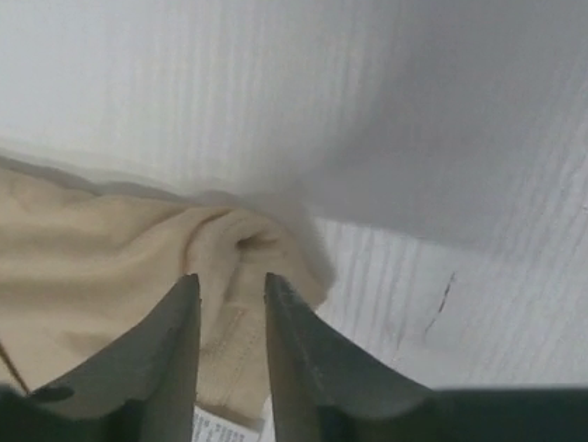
Could you estimate how much farther the spot at pixel [253, 307] is from the camera than the spot at pixel [496, 23]? Roughly is fine. Spell it out. Five centimetres
Give me the depth of the spot at pixel [382, 87]. Roughly is fine. Spell it out. Fifteen centimetres
Depth of the spot at pixel [456, 134] from the viewer? Roughly is fine. Spell it out. Fifteen centimetres
Find the depth of the spot at pixel [511, 298]. Roughly is fine. Spell it out. Sixteen centimetres
